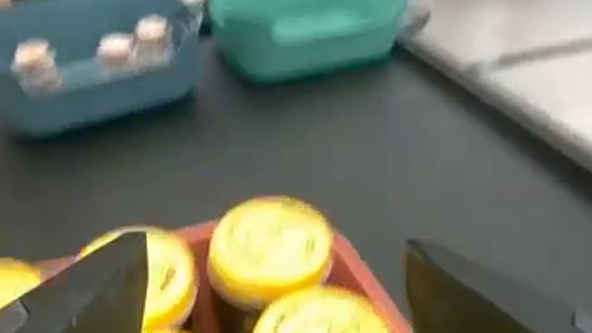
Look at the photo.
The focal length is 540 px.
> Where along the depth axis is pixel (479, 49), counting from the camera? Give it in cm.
It's 266.5 cm away.
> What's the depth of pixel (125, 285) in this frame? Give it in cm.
Estimated at 8.4 cm.
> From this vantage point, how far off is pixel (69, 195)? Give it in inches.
Estimated at 15.7 in.
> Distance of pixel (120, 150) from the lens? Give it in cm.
44.6 cm or so.
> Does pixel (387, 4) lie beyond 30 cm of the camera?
Yep
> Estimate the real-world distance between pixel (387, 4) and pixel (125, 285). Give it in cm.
I get 57.3 cm.
